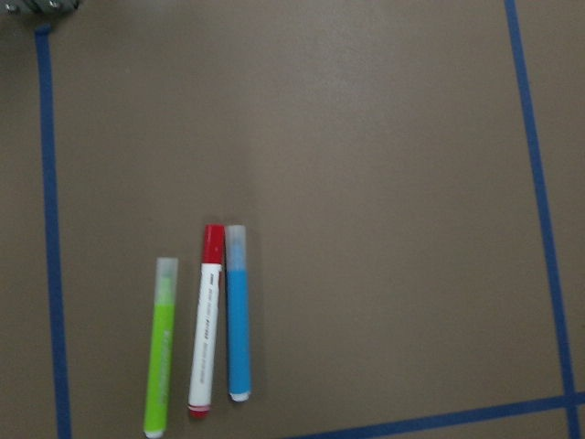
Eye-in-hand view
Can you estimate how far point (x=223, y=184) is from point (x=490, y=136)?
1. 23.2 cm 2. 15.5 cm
1. 23.2 cm
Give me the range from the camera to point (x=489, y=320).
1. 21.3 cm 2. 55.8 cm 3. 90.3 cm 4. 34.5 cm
4. 34.5 cm
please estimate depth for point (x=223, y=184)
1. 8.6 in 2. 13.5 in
2. 13.5 in
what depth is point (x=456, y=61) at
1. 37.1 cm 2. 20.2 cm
1. 37.1 cm
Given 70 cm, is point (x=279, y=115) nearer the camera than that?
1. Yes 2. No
1. Yes
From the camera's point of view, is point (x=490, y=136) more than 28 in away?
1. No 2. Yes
1. No
